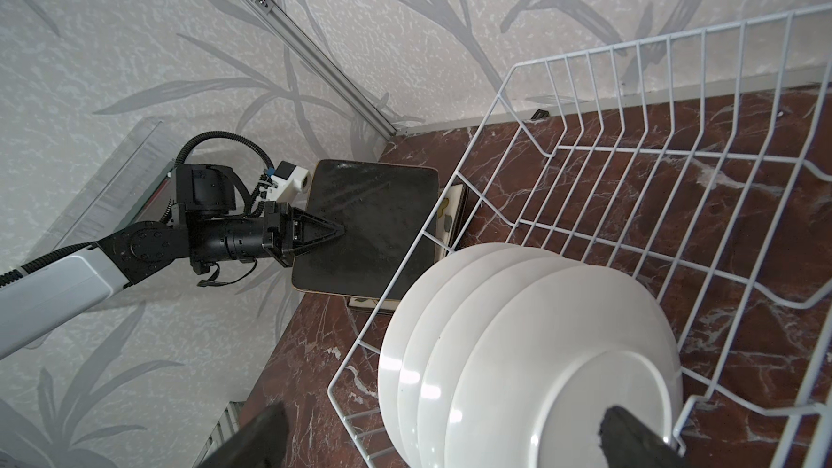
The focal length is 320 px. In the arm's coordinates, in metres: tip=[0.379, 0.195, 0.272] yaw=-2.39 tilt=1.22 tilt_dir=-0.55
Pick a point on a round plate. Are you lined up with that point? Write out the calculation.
Round plate: at (584, 313)
Going straight down, the gripper lands at: (581, 458)
Offset right in the image: about 0.028 m
Offset up in the image: about 0.065 m
Image right, in the arm's axes = (cos(yaw), sin(yaw)) = (cos(-2.39), sin(-2.39)) = (-0.731, -0.683)
Image up, in the arm's axes = (-sin(yaw), cos(yaw)) = (0.683, -0.731)
Move = offset right * image right + offset up * image up = 0.028 * (-0.731, -0.683) + 0.065 * (0.683, -0.731) = (0.024, -0.067) m
Goal = tip + move = (0.379, 0.195) + (0.024, -0.067) = (0.403, 0.128) m
Length of the move = sqrt(0.024^2 + (-0.067)^2) = 0.071 m
Lined up (within 0.02 m)? 0.071 >= 0.02, so no
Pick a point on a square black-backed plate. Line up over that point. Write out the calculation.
Square black-backed plate: at (374, 197)
Going straight down, the gripper lands at: (581, 458)
Offset right in the image: about -0.223 m
Offset up in the image: about 0.331 m
Image right, in the arm's axes = (cos(yaw), sin(yaw)) = (cos(-2.39), sin(-2.39)) = (-0.731, -0.683)
Image up, in the arm's axes = (-sin(yaw), cos(yaw)) = (0.683, -0.731)
Move = offset right * image right + offset up * image up = -0.223 * (-0.731, -0.683) + 0.331 * (0.683, -0.731) = (0.389, -0.090) m
Goal = tip + move = (0.379, 0.195) + (0.389, -0.090) = (0.768, 0.105) m
Length of the move = sqrt(0.389^2 + (-0.090)^2) = 0.399 m
Already lined up (within 0.02 m)? 0.399 >= 0.02, so no
